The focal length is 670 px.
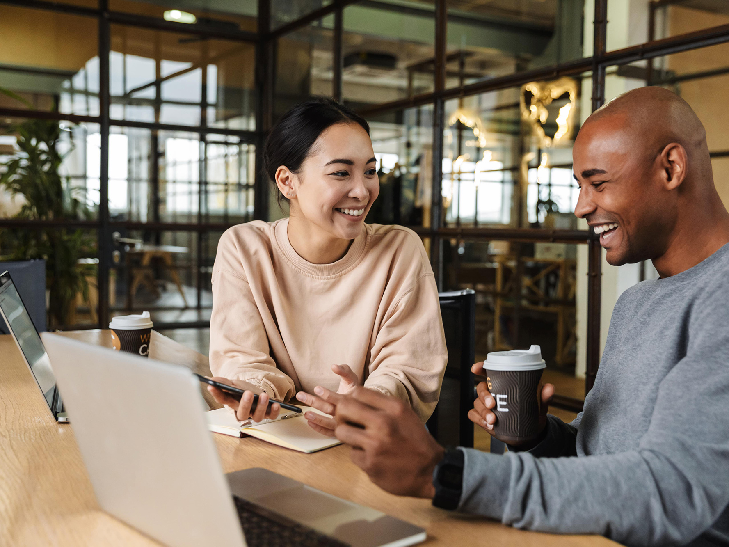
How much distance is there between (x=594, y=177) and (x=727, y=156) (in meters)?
1.82

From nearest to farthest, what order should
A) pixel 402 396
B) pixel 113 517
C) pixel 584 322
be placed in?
pixel 113 517 < pixel 402 396 < pixel 584 322

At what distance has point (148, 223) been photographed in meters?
4.52

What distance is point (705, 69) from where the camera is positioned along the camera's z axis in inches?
97.4

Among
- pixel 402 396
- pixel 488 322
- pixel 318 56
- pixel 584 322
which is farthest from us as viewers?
pixel 318 56

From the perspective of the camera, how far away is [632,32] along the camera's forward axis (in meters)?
2.38

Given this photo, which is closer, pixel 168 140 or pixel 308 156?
pixel 308 156

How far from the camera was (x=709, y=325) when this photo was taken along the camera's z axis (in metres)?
0.81

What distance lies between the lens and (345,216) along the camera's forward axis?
5.12 feet

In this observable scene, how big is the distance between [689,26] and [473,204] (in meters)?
1.22

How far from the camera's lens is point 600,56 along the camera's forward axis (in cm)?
247

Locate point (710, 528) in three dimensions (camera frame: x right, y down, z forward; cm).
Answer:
(48, 35, 91)

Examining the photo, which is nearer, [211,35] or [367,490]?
[367,490]

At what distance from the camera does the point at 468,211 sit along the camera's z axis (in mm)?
3188

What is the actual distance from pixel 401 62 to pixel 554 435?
2.94 metres

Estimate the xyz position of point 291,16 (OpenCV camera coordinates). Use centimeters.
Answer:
(-50, -176, 461)

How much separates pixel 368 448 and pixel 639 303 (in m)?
0.60

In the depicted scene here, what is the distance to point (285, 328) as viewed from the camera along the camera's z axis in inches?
61.1

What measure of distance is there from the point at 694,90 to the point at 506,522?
2182 millimetres

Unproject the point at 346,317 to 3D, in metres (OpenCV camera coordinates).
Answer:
(-0.04, 0.10, 1.57)

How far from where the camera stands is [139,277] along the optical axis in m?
4.50

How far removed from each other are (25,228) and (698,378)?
167 inches
